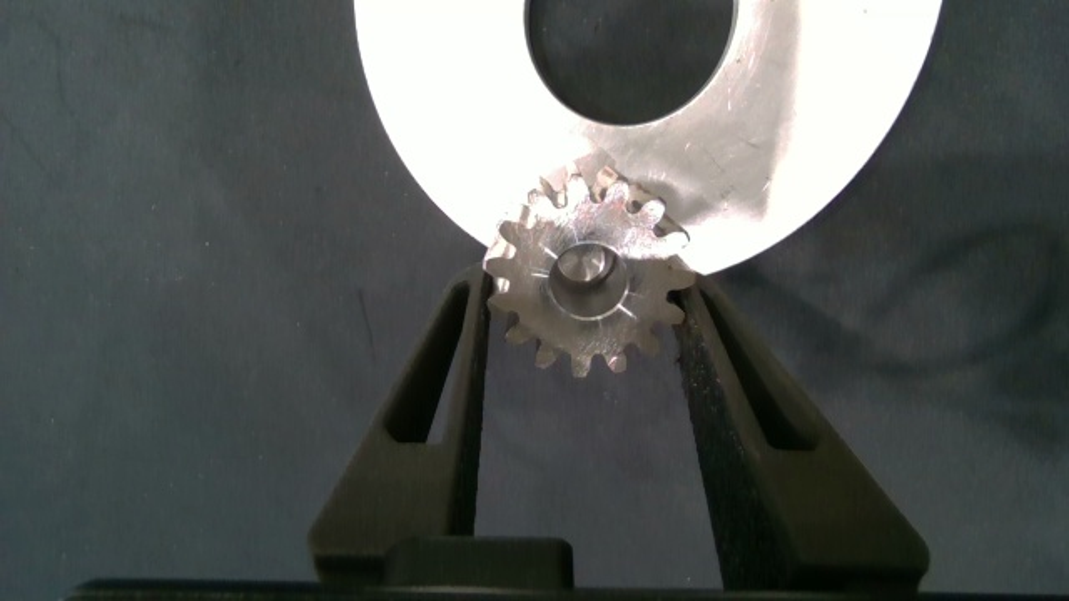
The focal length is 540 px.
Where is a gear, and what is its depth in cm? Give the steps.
Pixel: (585, 266)
Edge pixels: (534, 337), (655, 199)
Apparent size = √((655 - 534)² + (337 - 199)²) = 184 px
True size ≈ 3.8 cm
Depth = focal length · true size / apparent size = 540 · 3.8 / 184 = 11.2 cm
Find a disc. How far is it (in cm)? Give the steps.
Pixel: (747, 159)
Edge pixels: (390, 136), (882, 136)
Apparent size = 882 - 390 = 492 px
True size ≈ 13.0 cm
Depth = focal length · true size / apparent size = 540 · 13.0 / 492 = 14.3 cm
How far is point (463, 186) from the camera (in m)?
0.153
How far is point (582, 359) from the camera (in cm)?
11.6
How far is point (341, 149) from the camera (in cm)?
15.8
